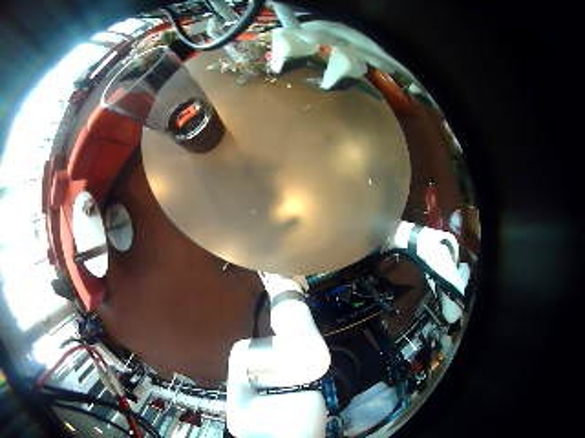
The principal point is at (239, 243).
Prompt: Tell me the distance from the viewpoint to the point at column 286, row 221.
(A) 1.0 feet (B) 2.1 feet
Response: (A) 1.0 feet

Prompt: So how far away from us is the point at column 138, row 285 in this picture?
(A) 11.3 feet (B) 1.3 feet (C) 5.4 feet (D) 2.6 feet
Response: (C) 5.4 feet

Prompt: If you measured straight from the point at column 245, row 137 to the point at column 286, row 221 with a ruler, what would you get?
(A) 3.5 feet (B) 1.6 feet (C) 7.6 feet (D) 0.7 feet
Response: (D) 0.7 feet

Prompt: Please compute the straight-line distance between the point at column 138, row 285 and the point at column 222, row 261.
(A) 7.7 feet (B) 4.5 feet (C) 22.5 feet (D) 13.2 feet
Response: (B) 4.5 feet

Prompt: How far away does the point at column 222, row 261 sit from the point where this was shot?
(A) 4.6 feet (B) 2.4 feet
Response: (A) 4.6 feet

